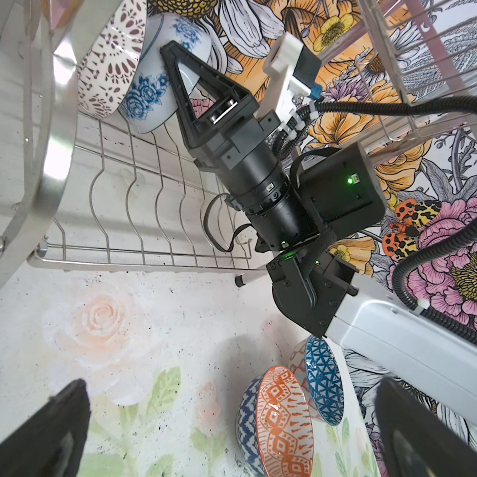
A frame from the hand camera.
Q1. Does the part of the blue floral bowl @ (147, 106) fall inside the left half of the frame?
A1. Yes

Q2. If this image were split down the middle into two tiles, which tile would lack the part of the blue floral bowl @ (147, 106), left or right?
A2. Right

